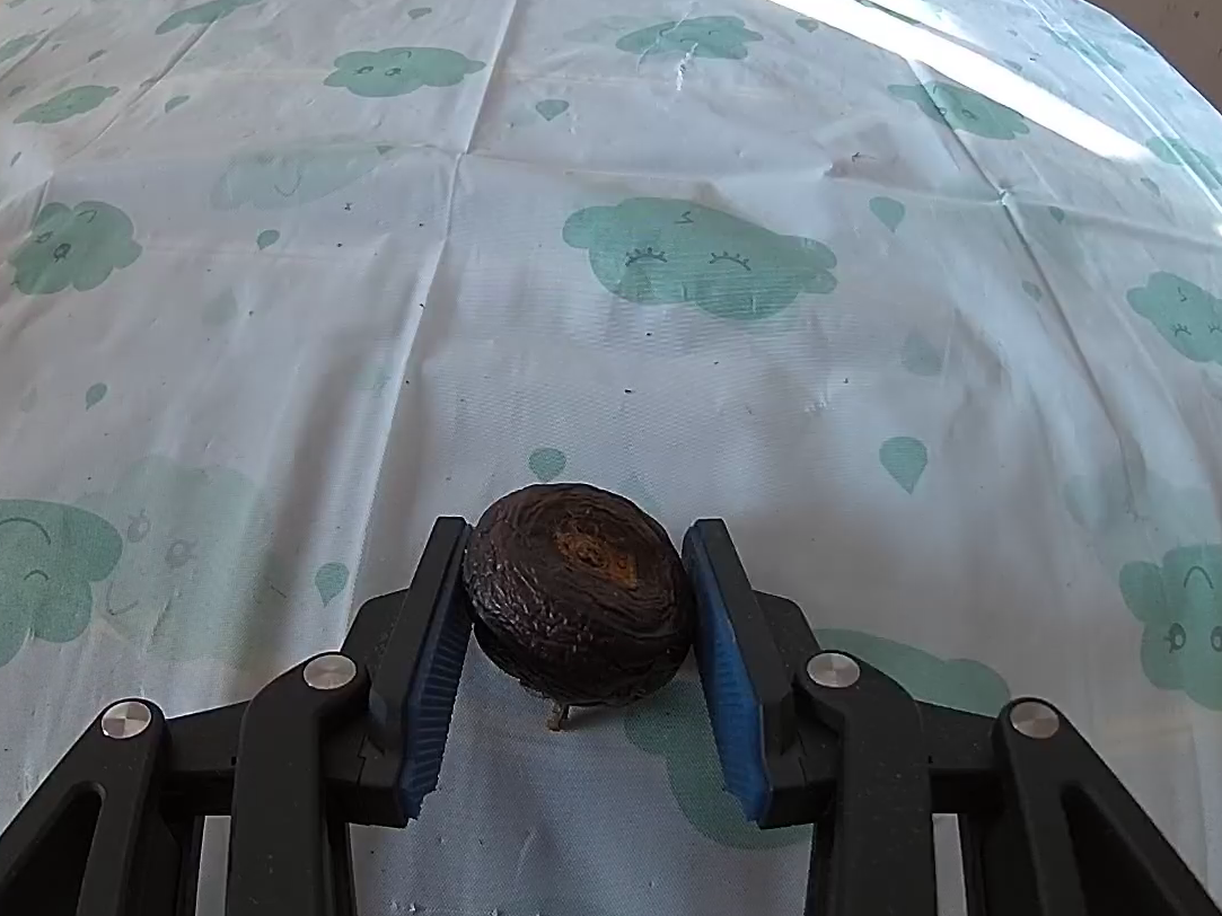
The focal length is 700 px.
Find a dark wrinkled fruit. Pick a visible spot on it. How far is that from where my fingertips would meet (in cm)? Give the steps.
Where the fingertips would meet: pixel (581, 555), depth: about 12.9 cm
Dark wrinkled fruit: pixel (576, 602), depth: about 9.5 cm
Forward = object depth - fingertip depth = 9.5 - 12.9 = -3.4 cm
Right of the fingertips: about -0.1 cm
Down from the fingertips: about -0.3 cm
Straight-line distance = sqrt(forward^2 + right^2 + down^2) = sqrt((-3.4)^2 + (-0.1)^2 + (-0.3)^2) = 3.4 cm
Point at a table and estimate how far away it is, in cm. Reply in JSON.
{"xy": [694, 140], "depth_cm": 21.5}
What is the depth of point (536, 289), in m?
0.17
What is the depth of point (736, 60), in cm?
25.5
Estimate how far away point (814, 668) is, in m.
0.07
